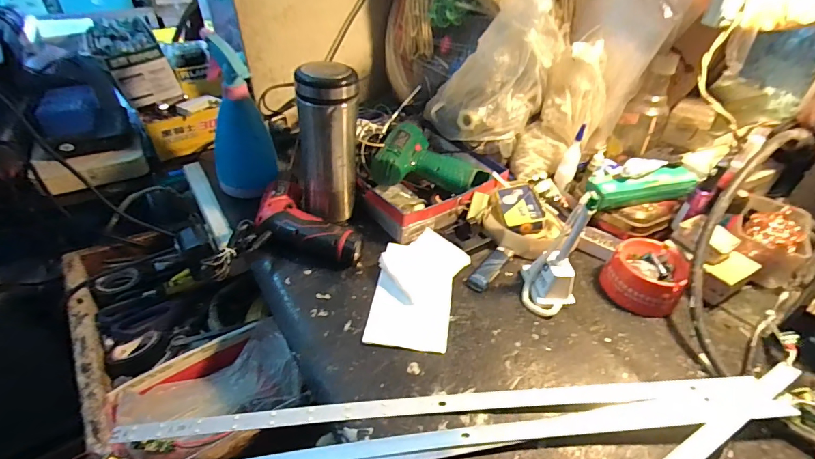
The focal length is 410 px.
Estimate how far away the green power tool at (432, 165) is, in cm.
58.7
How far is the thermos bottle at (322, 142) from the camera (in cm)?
51.2
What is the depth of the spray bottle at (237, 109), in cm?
54.1
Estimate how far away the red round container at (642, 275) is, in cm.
48.5
